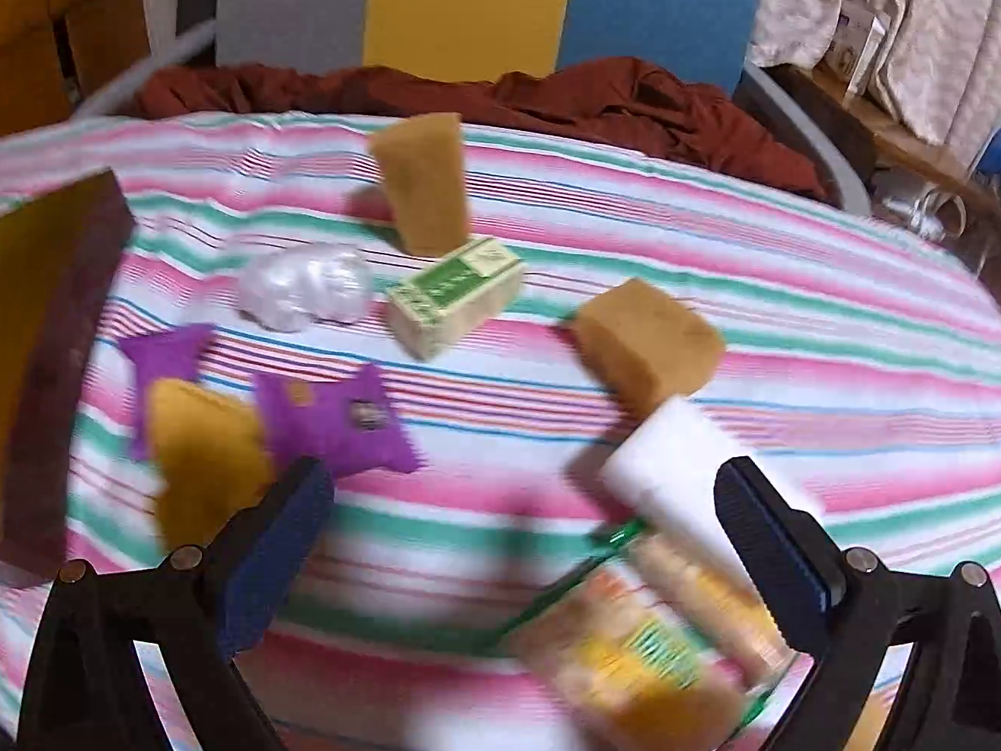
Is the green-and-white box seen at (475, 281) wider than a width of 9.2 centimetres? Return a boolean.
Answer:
False
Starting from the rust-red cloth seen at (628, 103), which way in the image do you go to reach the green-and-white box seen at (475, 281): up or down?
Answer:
Down
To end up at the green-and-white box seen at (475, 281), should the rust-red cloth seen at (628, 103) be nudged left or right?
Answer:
Left
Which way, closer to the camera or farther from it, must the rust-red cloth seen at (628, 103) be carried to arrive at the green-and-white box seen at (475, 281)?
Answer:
Closer
